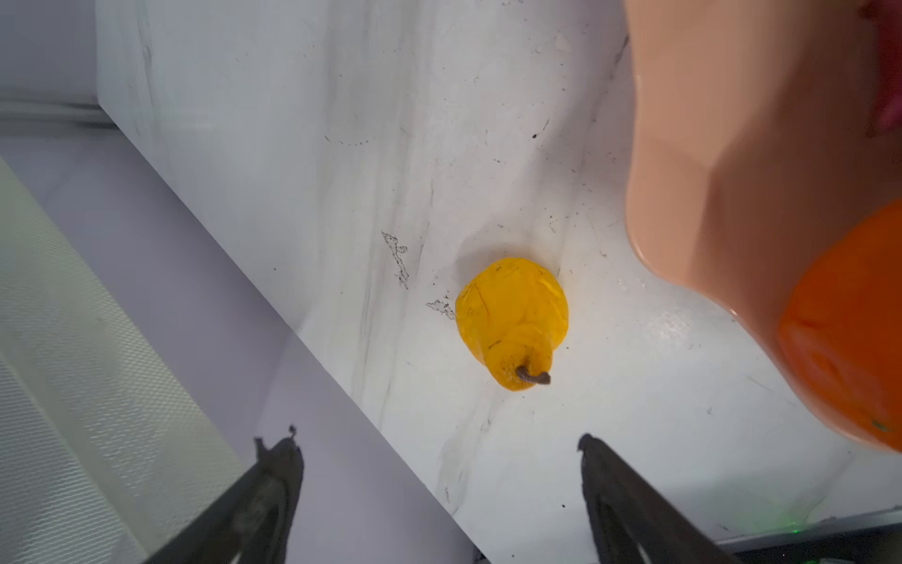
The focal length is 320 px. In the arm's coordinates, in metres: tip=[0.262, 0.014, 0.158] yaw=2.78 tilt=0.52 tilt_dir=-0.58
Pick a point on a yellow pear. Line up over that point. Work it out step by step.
Yellow pear: pixel (512, 322)
Going straight down, the gripper lands at: (507, 351)
Error right in the picture ≈ -0.002 m
Error up in the picture ≈ 0.007 m
Picture right, in the arm's axes = (cos(yaw), sin(yaw)) = (cos(2.78), sin(2.78)) = (-0.935, 0.354)
Picture up, in the arm's axes = (-sin(yaw), cos(yaw)) = (-0.354, -0.935)
Move = error right × picture right + error up × picture up = -0.002 × (-0.935, 0.354) + 0.007 × (-0.354, -0.935) = (-0.001, -0.007) m
New position = tip + move = (0.262, 0.014) + (-0.001, -0.007) = (0.261, 0.007) m
Length of the move = √((-0.001)² + (-0.007)²) = 0.007 m
Lined up before the move (within 0.02 m)? 0.007 < 0.02, so yes
